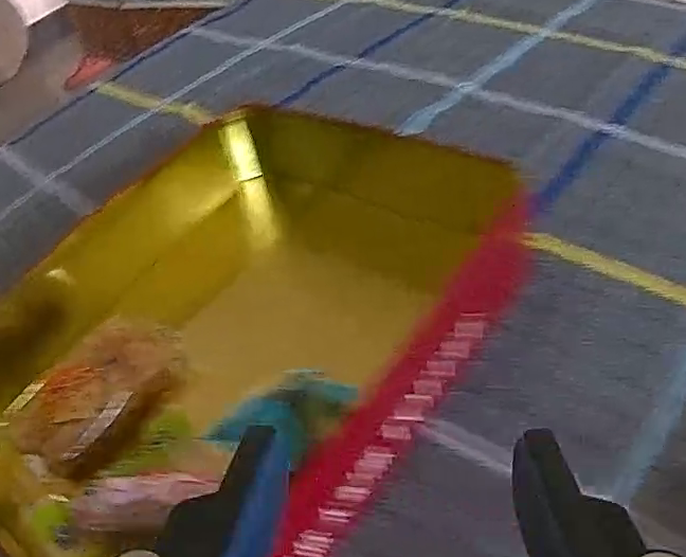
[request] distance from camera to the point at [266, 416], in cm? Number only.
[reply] 22.1
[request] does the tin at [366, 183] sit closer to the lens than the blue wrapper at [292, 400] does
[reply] No.
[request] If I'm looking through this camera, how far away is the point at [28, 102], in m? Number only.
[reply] 2.295
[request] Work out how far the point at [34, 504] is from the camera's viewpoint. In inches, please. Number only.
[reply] 8.7
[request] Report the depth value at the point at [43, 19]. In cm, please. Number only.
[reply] 272.8
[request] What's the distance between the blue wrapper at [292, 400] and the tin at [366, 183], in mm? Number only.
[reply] 135
